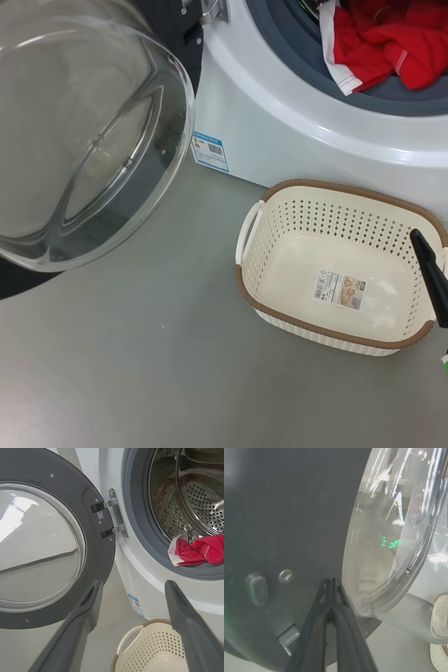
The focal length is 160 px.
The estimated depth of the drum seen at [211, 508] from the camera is 50 cm.
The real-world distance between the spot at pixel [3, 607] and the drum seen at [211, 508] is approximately 67 cm.
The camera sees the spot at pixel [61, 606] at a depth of 44 cm.
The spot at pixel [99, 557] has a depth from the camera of 44 cm.
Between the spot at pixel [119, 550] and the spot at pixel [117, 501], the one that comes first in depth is the spot at pixel [117, 501].
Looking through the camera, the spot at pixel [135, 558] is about 47 cm away.
